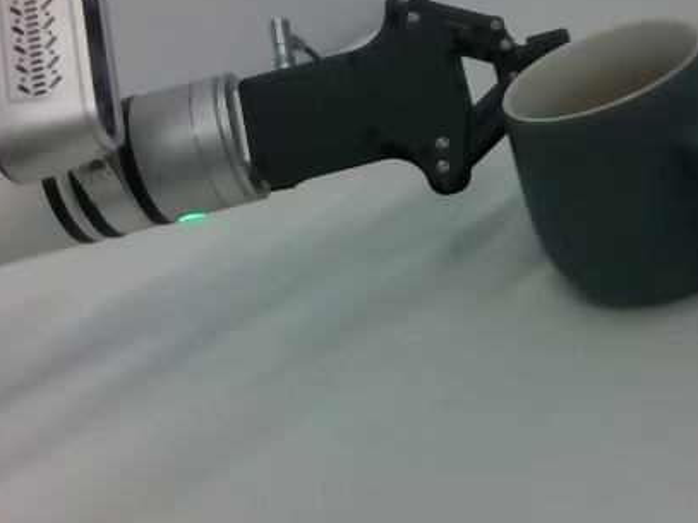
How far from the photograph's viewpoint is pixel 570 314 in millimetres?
421

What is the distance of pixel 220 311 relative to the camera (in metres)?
0.568

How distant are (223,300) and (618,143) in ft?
0.923

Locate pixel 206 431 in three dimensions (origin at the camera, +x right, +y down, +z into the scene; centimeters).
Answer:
(-6.3, 7.6, 46.9)

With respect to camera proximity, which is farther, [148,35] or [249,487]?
[148,35]

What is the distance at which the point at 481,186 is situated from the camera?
0.558 metres

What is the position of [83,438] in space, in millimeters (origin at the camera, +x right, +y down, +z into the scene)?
(-127, 85, 514)

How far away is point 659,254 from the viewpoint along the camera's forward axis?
378 mm

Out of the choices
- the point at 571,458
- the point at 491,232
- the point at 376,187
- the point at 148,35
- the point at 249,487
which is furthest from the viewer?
the point at 148,35

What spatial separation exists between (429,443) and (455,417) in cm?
1.5

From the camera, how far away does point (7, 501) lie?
1.624 feet

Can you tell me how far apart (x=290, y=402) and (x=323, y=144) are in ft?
0.381

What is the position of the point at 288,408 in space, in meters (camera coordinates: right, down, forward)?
(-0.026, 0.064, 0.456)

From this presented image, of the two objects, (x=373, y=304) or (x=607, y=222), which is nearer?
(x=607, y=222)

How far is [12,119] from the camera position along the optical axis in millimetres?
374

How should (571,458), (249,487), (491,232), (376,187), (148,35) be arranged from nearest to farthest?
(571,458) → (249,487) → (491,232) → (376,187) → (148,35)

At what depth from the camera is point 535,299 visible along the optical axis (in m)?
0.442

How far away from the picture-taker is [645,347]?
1.253 ft

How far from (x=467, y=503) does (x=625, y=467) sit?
56 mm

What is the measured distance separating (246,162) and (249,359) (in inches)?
4.73

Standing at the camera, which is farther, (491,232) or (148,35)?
(148,35)

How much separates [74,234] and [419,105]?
156 millimetres

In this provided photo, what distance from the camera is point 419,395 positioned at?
42.0cm
